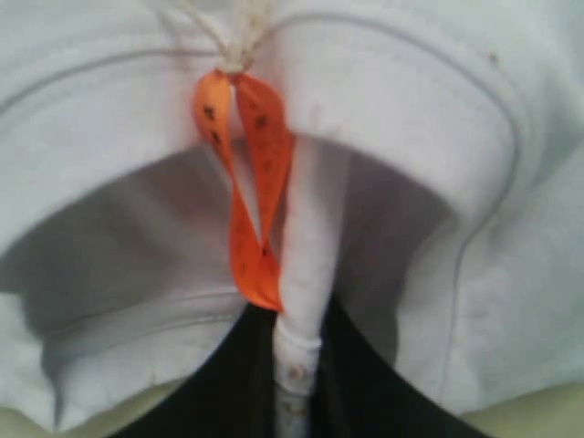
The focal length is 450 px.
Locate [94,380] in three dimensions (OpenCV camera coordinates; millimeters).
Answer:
(-56, 52, 129)

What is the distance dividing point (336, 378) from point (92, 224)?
7.2 cm

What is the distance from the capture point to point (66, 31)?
101 millimetres

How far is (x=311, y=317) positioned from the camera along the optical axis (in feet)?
0.309

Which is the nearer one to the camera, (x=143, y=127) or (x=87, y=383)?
(x=143, y=127)

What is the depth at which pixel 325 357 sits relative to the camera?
82 mm

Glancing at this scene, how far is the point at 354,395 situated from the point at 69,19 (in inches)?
3.79

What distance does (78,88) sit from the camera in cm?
10.2

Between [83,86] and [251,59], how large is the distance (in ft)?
0.126

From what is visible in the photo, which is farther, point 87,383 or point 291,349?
point 87,383

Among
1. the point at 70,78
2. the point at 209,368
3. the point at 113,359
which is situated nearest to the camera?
the point at 209,368

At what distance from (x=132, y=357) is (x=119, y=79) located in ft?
0.250

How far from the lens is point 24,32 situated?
3.92 inches

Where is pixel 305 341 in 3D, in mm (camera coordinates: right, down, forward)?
(3, 28, 88)

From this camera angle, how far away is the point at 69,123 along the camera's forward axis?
0.103 meters

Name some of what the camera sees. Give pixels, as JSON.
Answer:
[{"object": "orange neck tag", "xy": [251, 182]}, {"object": "ribbed collar", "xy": [392, 96]}]

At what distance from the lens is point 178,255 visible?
0.118m

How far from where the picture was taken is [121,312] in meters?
0.124
